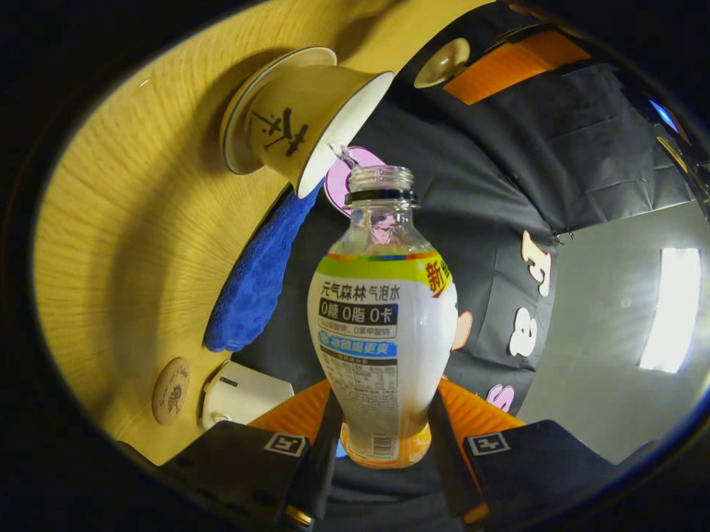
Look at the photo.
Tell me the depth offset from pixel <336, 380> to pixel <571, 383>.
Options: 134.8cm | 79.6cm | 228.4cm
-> 79.6cm
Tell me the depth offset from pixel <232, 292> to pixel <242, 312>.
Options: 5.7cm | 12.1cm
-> 5.7cm
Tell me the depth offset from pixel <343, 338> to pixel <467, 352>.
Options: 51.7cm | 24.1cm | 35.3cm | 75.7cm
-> 75.7cm
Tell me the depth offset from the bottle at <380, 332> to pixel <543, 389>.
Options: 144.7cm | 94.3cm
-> 94.3cm
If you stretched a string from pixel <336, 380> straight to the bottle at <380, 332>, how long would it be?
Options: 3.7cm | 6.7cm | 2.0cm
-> 3.7cm
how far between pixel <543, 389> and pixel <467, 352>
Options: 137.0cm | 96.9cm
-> 96.9cm
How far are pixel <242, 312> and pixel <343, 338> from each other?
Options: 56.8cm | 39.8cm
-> 39.8cm
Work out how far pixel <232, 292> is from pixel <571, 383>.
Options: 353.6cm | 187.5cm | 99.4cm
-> 187.5cm
